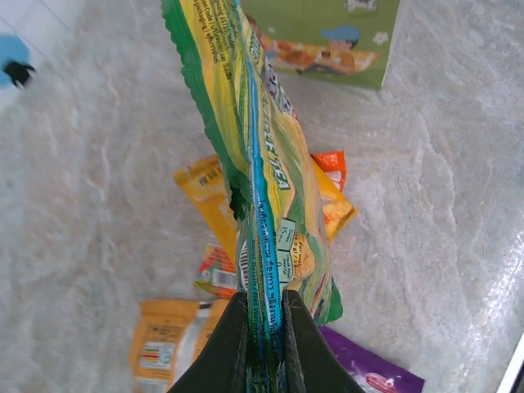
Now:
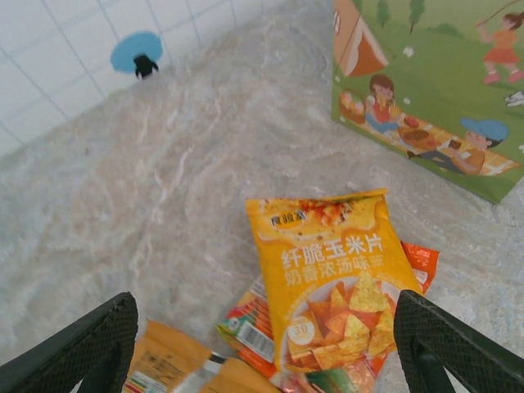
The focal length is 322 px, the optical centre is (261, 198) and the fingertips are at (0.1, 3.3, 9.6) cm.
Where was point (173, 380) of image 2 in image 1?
[177, 336]
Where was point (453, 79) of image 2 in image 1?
[297, 1]
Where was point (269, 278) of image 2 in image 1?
[216, 230]
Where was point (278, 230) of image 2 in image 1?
[208, 188]
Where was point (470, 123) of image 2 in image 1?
[328, 33]
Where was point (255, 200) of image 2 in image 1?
[180, 170]
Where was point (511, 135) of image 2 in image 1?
[362, 32]
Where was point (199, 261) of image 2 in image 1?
[159, 238]
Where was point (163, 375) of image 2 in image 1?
[168, 336]
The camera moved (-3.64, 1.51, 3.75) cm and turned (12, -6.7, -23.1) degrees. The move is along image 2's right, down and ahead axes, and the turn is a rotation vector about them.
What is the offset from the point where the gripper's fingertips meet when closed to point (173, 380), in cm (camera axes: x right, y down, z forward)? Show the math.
Same point in image 1: (177, 336)
Lens distortion: small
Without the rotation = (177, 336) rotated by (-12, 6.7, 23.1) degrees = (144, 374)
Parallax in x = 144 - 173 = -29 px
Pixels from centre = 144 - 261 = -117 px
Depth = (focal length * move right - pixels from centre * move ahead) / parallax = (322 * (-3.64) - (-117) * 3.75) / (-29) = (-1172.08 - (-438.75)) / (-29) = -733.33 / (-29) = 25.3 cm
Right of the camera ≈ -6.9 cm
Down from the camera ≈ 14.5 cm
Offset = (right, down, depth) - fingertips = (-6.9, 14.5, 25.3) - (0.1, 3.3, 9.6) = (-7.0, 11.2, 15.7) cm
Would the fingertips close on that exact spot? no
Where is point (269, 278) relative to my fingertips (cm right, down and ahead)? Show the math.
Same point in image 1: (216, 230)
Lens distortion: small
Without the rotation = (216, 230) rotated by (-12, 6.7, 23.1) degrees = (229, 284)
Parallax in x = 229 - 269 = -40 px
Pixels from centre = 229 - 261 = -32 px
Depth = (focal length * move right - pixels from centre * move ahead) / parallax = (322 * (-3.64) - (-32) * 3.75) / (-40) = (-1172.08 - (-120)) / (-40) = -1052.08 / (-40) = 26.3 cm
Right of the camera = (x - centre x) * depth / focal length = (269 - 261) * 26.3 / 322 = 0.7 cm
Down from the camera = (y - centre y) * depth / focal length = (278 - 198) * 26.3 / 322 = 6.5 cm
Offset = (right, down, depth) - fingertips = (0.7, 6.5, 26.3) - (0.1, 3.3, 9.6) = (0.6, 3.2, 16.7) cm
Would the fingertips close on that exact spot? no
